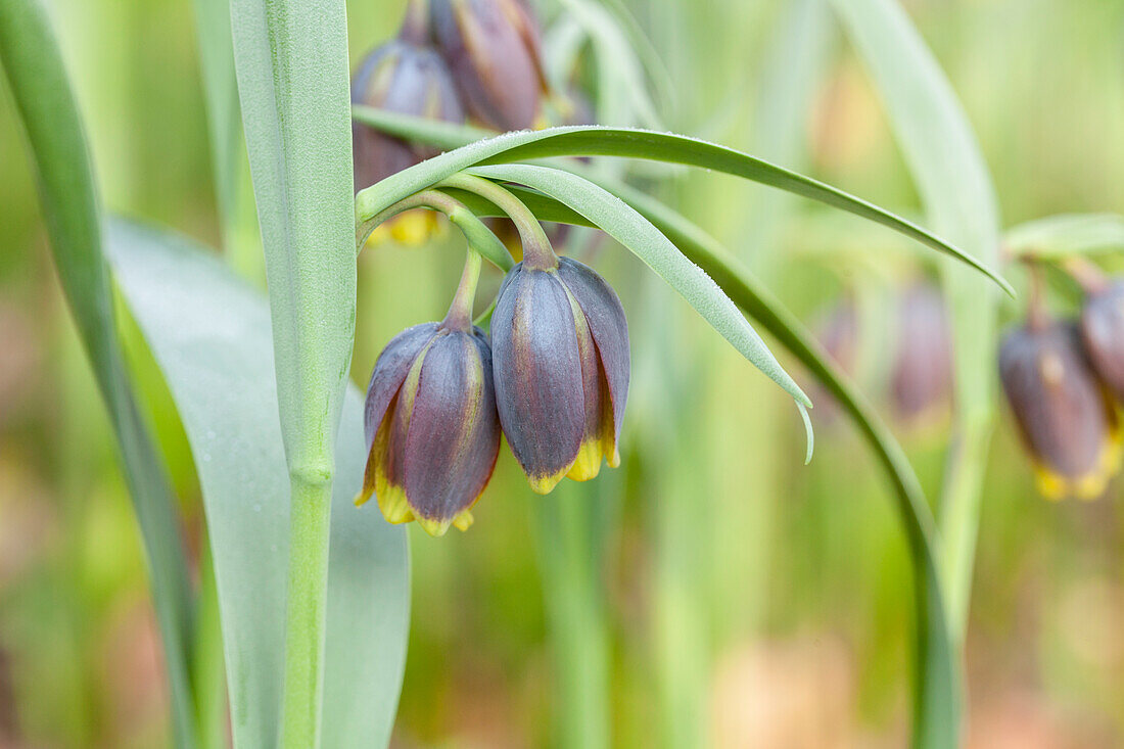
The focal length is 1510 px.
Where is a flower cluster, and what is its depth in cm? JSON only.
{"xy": [498, 391], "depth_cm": 20.2}
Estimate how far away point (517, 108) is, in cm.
27.3
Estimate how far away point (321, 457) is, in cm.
20.1
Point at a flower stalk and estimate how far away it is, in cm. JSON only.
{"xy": [517, 216], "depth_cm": 20.0}
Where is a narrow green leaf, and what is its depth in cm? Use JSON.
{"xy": [629, 148], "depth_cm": 20.4}
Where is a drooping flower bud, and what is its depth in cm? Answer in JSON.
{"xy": [559, 370], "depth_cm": 19.8}
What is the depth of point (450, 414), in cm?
20.5
